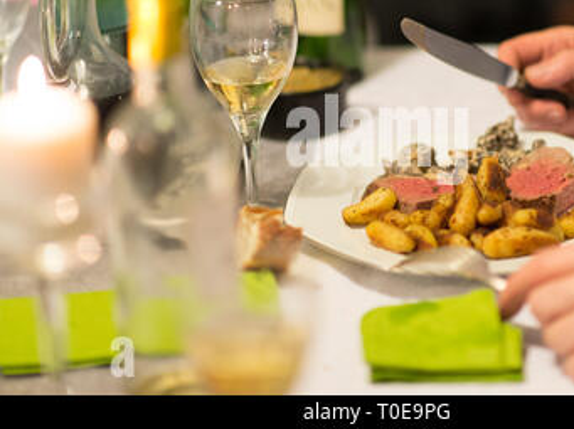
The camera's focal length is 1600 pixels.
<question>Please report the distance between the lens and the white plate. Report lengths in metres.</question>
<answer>1.310m</answer>
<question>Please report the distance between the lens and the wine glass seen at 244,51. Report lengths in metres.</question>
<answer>1.248m</answer>
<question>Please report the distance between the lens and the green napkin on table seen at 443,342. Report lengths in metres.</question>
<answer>1.068m</answer>
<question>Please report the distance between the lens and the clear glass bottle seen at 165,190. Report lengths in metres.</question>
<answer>0.952m</answer>
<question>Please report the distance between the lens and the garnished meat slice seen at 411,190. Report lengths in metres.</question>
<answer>1.246m</answer>
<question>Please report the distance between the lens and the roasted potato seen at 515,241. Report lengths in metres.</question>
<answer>1.156m</answer>
